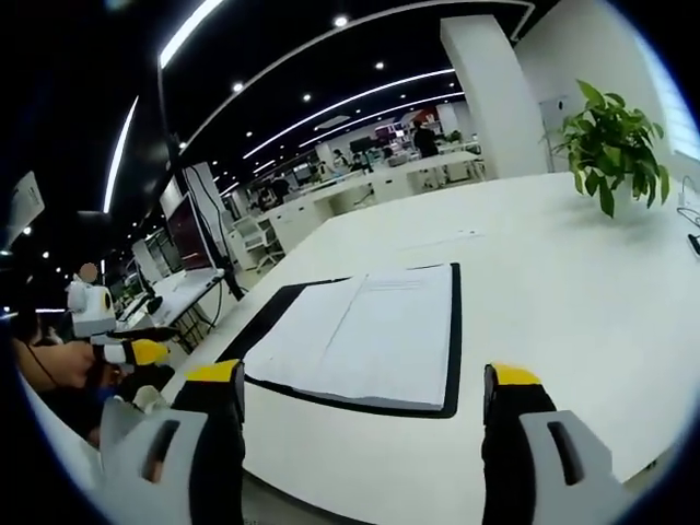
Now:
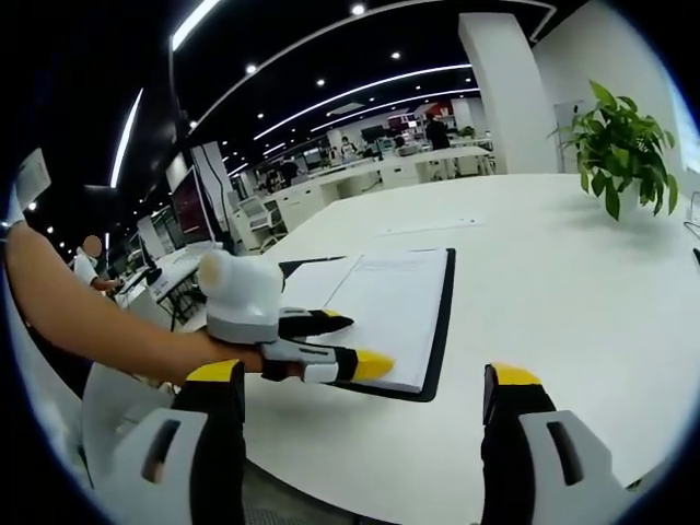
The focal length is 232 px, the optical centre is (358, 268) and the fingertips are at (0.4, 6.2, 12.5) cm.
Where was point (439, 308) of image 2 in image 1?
[450, 324]
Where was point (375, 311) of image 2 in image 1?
[387, 331]
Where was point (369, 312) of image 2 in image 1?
[381, 333]
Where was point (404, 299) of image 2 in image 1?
[415, 318]
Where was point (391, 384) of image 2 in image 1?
[411, 404]
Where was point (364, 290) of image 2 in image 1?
[374, 311]
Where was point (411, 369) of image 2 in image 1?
[431, 387]
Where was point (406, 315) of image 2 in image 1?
[419, 334]
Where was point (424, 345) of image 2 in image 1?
[441, 362]
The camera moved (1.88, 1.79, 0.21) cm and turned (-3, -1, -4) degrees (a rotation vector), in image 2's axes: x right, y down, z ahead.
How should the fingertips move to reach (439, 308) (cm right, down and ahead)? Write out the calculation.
Match in image 1: (450, 324)
Lens distortion: too large to triangulate
Estimated depth ≈ 30.0 cm
Right of the camera ≈ 11.0 cm
Down from the camera ≈ 5.5 cm
From the fingertips = (right, down, depth) - fingertips = (11.0, 5.5, 30.0) - (0.4, 6.2, 12.5) = (10.6, -0.7, 17.5) cm
Between the fingers? no
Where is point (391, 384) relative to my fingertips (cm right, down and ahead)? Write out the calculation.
Match in image 1: (411, 404)
Lens distortion: too large to triangulate
Estimated depth ≈ 22.2 cm
Right of the camera ≈ 3.4 cm
Down from the camera ≈ 12.3 cm
From the fingertips = (right, down, depth) - fingertips = (3.4, 12.3, 22.2) - (0.4, 6.2, 12.5) = (3.0, 6.1, 9.7) cm
Between the fingers? no
